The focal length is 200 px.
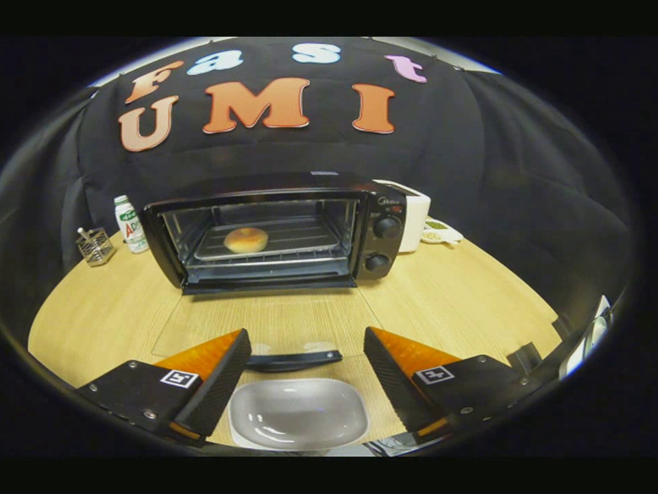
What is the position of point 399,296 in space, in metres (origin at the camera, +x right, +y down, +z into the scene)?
(0.133, 0.080, 0.328)

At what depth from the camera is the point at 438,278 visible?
1.300 ft

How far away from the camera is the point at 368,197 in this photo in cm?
24.5

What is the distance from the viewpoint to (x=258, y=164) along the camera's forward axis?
27.32 inches

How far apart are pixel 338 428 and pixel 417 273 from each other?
35.3 cm

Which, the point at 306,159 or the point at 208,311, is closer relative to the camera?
the point at 208,311

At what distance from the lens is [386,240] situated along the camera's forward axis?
0.28 meters

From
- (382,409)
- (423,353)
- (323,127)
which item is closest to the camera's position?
(423,353)

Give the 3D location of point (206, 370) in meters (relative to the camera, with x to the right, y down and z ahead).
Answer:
(-0.060, 0.063, 0.070)

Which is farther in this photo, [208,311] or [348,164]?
[348,164]

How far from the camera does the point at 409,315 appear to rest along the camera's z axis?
28.8cm

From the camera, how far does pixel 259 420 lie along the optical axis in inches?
4.79

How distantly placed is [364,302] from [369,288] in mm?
40

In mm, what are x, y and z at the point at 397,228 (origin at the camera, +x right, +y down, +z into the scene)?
(103, -31, 272)

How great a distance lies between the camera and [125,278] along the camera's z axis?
0.849 ft

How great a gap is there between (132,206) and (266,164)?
0.52 m

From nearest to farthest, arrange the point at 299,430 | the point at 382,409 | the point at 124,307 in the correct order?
the point at 299,430, the point at 382,409, the point at 124,307

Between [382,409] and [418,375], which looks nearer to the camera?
[418,375]

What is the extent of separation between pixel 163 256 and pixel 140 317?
0.398 feet

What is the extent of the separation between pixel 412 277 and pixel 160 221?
46.7 cm

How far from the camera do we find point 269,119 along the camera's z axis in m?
0.59

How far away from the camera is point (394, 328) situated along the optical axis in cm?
26.1

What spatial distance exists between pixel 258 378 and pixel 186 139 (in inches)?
34.72
